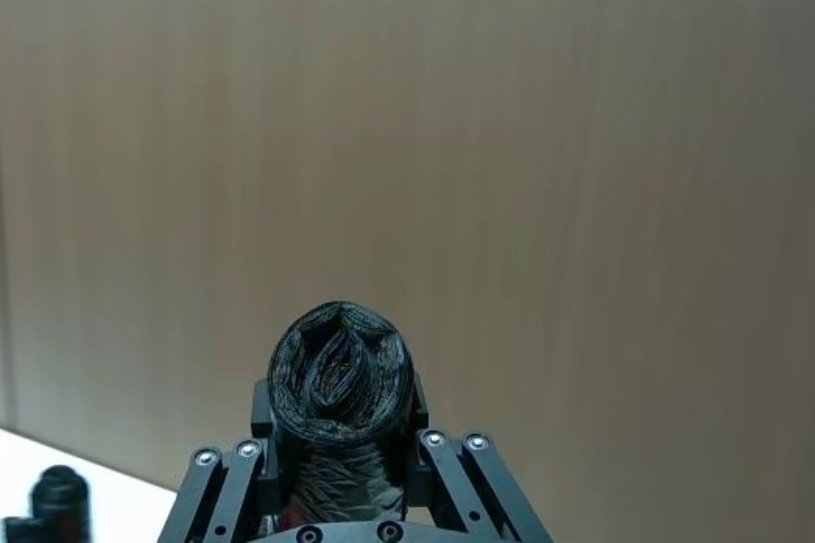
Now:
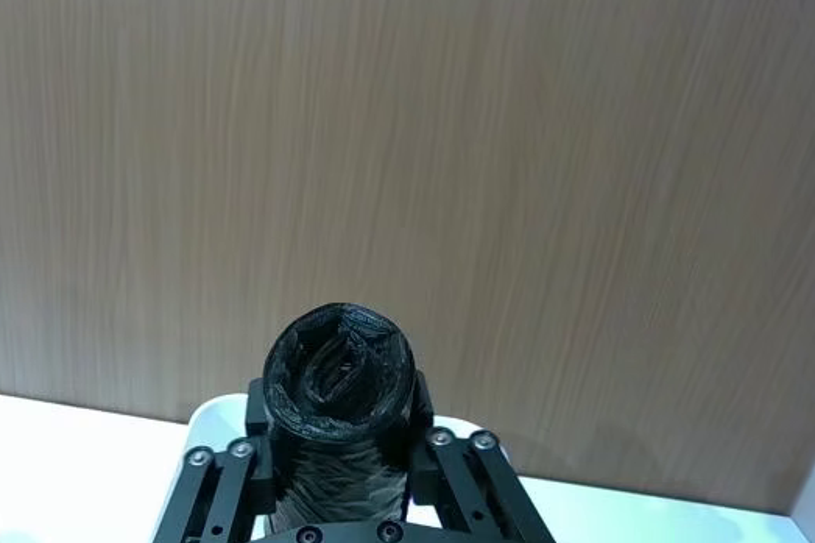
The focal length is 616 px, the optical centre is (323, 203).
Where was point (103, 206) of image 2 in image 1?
hidden
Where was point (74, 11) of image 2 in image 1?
[379, 192]
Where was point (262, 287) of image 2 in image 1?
[540, 460]
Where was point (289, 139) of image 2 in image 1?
[578, 316]
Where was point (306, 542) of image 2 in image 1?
on the gripper
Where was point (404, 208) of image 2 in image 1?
[706, 395]
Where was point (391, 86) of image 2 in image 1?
[694, 270]
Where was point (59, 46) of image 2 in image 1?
[363, 221]
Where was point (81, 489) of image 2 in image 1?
out of view
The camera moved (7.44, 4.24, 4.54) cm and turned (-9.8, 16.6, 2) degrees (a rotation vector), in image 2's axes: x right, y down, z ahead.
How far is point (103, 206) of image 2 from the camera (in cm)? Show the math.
Same point in image 1: hidden, so can't triangulate
Depth by eye ≈ 46.9 cm
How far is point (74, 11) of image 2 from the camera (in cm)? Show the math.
Same point in image 1: (379, 192)
Lens distortion: small
Corrected for the turn = (379, 192) rotated by (9.8, -16.6, -2) degrees = (195, 85)
Shift in x = 195 - 74 = 121 px
Pixels from centre = 195 - 323 = -128 px
Depth = (focal length · move right - pixels from centre · move ahead) / shift = (616 · 7.44 - (-128) · 4.54) / 121 = (4583.04 - (-581.12)) / 121 = 5164.16 / 121 = 42.7 cm
